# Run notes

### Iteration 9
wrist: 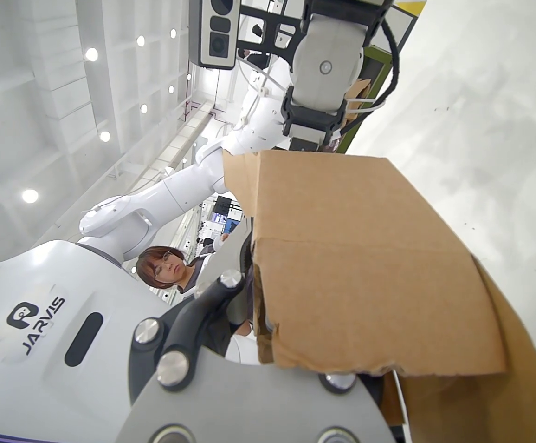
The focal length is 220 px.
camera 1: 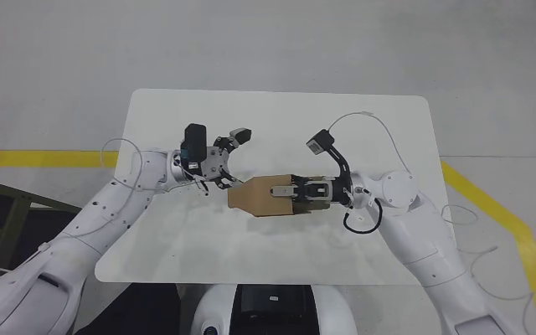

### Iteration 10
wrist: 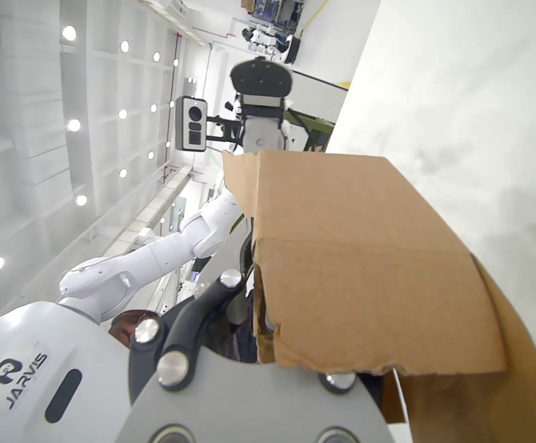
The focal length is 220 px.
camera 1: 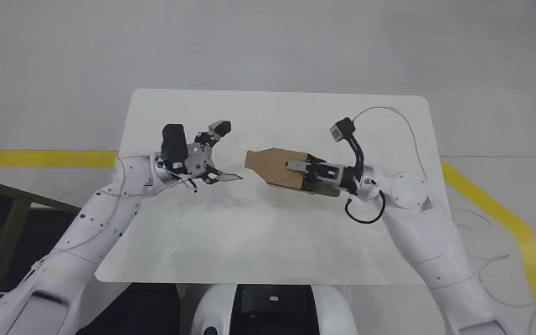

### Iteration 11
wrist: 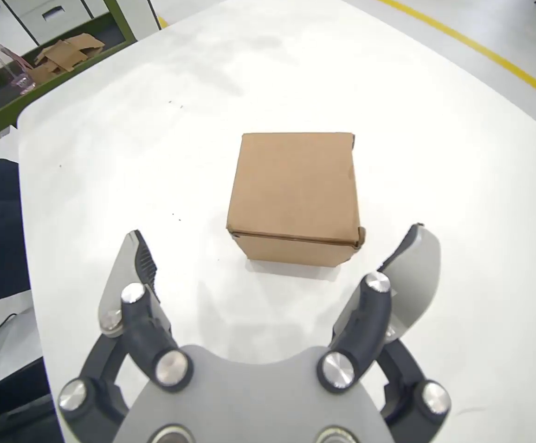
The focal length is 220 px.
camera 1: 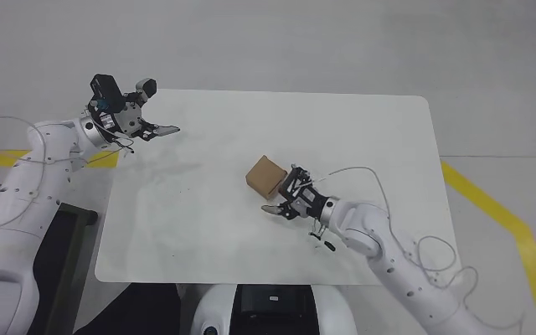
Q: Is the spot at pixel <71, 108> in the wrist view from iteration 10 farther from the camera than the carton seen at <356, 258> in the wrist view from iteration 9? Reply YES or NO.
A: YES.
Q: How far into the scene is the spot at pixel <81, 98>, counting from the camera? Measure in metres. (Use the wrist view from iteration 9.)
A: 3.76 m.
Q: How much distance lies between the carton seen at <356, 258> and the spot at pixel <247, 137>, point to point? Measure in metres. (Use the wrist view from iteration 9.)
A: 0.35 m.
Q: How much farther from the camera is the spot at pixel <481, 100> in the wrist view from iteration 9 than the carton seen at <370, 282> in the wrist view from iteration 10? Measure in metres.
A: 0.16 m.
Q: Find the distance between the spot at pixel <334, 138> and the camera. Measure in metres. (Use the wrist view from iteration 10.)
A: 0.54 m.
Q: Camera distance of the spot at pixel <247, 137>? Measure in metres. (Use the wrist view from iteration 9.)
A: 0.37 m.
